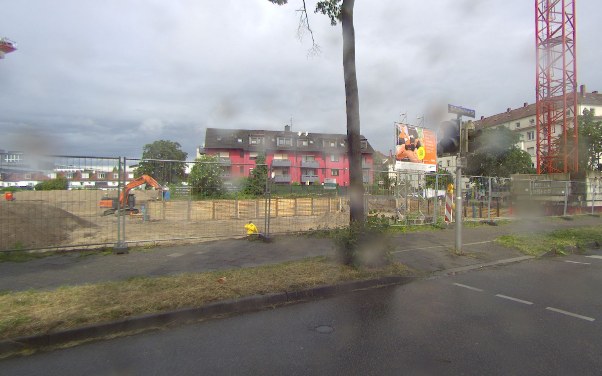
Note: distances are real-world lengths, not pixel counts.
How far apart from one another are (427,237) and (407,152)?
6550mm

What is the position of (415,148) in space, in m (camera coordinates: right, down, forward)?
(5.40, -1.80, 15.33)

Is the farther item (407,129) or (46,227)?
(46,227)

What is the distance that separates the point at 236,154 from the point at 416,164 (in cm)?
4973

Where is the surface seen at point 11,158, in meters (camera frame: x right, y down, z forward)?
(-5.42, -0.53, 6.18)

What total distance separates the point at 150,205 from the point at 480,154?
149ft

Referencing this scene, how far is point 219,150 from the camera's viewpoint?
201 ft

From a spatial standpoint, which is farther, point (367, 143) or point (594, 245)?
point (367, 143)

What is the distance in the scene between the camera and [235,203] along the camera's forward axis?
145ft

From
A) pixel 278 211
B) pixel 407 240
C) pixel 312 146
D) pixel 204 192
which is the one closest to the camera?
pixel 407 240

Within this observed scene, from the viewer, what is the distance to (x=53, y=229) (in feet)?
87.5

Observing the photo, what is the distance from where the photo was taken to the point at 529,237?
9.19 m

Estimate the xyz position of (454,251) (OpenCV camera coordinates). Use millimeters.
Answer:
(3639, 1447, 7712)

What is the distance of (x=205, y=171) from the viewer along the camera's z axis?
4261cm

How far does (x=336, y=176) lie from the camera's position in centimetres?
985

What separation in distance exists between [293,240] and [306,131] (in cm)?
6200

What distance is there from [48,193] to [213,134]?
39.3 meters

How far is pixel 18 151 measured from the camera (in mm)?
6252

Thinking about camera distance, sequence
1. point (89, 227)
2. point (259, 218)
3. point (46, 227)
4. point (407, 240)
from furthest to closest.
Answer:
1. point (259, 218)
2. point (89, 227)
3. point (46, 227)
4. point (407, 240)

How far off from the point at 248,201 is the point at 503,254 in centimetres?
3905

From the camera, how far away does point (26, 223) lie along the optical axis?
24.7 meters

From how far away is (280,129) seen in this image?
225ft

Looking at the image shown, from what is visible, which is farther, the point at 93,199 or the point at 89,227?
the point at 93,199
